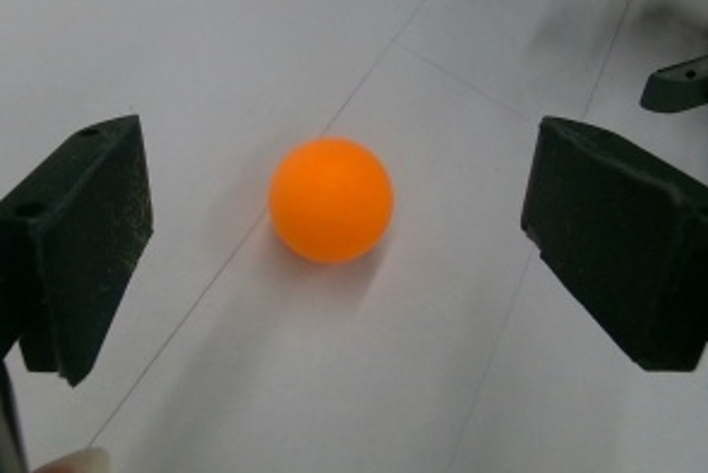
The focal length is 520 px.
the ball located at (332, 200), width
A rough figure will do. It measures about 4 cm.
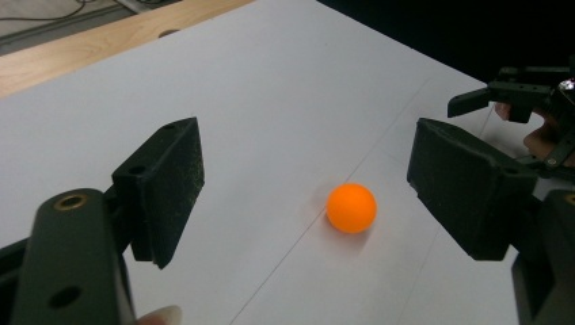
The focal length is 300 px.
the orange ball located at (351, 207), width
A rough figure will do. It measures about 4 cm.
